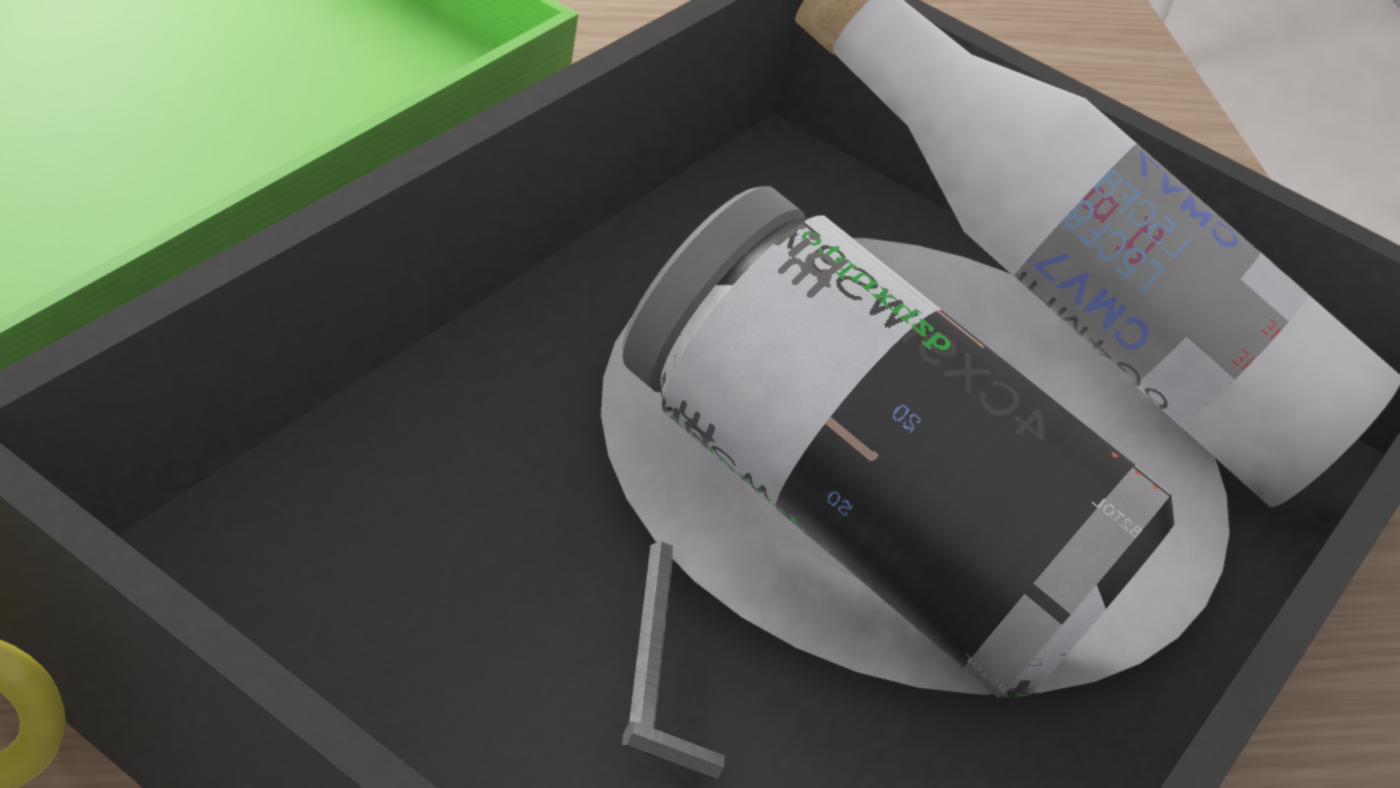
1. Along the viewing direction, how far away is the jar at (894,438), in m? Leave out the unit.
0.46
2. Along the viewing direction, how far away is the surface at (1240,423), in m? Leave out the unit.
0.56
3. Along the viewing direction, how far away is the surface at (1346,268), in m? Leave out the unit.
0.61
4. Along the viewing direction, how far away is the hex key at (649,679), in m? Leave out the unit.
0.48
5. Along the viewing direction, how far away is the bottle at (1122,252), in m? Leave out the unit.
0.56
